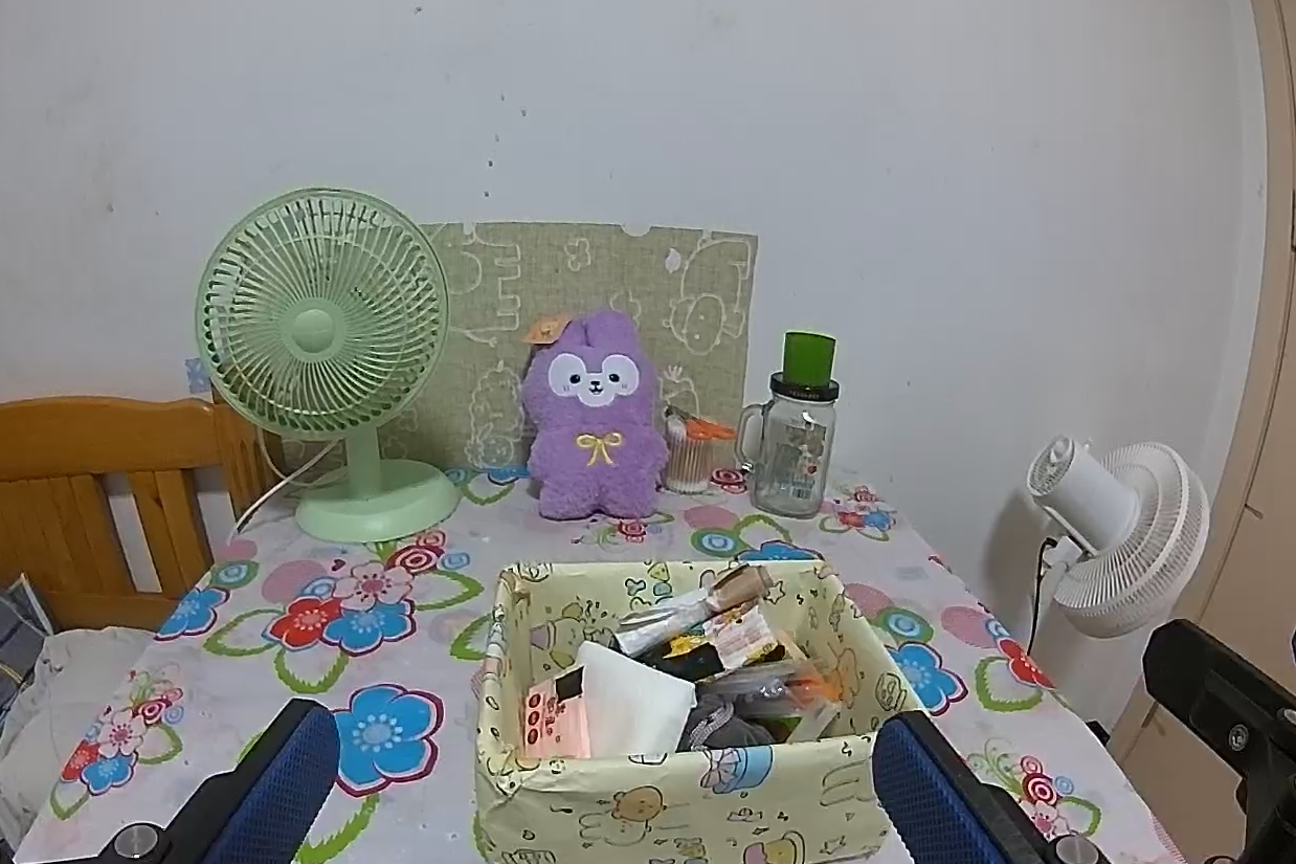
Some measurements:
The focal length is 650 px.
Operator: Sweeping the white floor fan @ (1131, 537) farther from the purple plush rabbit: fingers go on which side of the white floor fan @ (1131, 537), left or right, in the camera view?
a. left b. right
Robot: a
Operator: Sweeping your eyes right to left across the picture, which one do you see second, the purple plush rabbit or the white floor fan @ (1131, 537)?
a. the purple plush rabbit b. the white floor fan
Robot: a
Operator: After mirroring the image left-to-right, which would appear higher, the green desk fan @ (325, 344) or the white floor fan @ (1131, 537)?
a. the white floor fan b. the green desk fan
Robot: b
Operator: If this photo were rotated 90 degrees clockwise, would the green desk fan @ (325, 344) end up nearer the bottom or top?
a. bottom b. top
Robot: b
